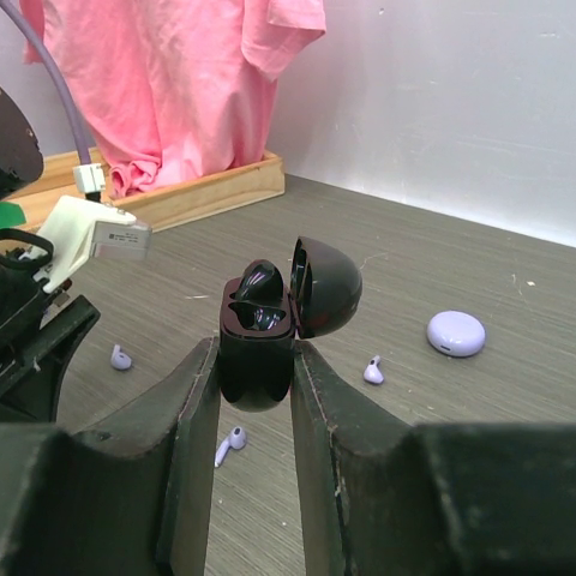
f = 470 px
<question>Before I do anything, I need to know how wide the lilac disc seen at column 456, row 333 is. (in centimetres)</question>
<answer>4.8 cm</answer>
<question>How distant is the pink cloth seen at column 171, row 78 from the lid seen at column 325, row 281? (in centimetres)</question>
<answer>60.3 cm</answer>
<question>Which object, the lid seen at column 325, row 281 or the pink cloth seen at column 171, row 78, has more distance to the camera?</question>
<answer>the pink cloth</answer>
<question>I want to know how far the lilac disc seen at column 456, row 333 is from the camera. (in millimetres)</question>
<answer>410 mm</answer>
